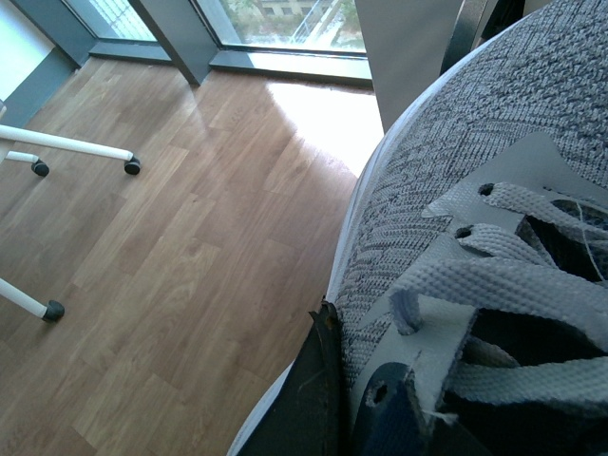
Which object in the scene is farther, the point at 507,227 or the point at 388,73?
the point at 388,73

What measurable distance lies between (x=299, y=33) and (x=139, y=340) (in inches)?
38.42

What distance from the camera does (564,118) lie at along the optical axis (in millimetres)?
94

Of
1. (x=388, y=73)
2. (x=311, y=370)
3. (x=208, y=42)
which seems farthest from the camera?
(x=208, y=42)

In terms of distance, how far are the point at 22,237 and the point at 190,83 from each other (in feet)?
2.54

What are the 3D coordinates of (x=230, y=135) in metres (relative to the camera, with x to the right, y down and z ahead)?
(-0.222, -0.297, 1.149)

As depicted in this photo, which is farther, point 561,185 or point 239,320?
point 239,320

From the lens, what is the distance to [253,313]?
847 mm

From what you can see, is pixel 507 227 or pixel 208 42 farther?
pixel 208 42

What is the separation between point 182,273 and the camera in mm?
971

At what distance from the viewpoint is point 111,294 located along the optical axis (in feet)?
3.33

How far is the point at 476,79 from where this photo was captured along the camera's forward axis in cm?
11.5

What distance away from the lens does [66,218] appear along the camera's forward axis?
1.23 m

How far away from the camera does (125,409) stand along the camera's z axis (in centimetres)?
83.7

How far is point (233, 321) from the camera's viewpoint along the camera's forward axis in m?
0.85

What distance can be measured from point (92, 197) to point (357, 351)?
53.60 inches

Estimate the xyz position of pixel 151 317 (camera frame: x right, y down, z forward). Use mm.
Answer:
(-377, 209, 936)

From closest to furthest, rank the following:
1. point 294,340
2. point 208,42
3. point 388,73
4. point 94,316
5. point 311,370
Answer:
1. point 311,370
2. point 388,73
3. point 294,340
4. point 94,316
5. point 208,42

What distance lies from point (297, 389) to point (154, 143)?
1330 millimetres

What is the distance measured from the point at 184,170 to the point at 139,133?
0.31m

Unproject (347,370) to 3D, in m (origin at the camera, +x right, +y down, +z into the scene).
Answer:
(0.009, 0.028, 0.076)

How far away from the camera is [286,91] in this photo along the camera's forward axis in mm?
1151

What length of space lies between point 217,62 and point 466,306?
1409 mm
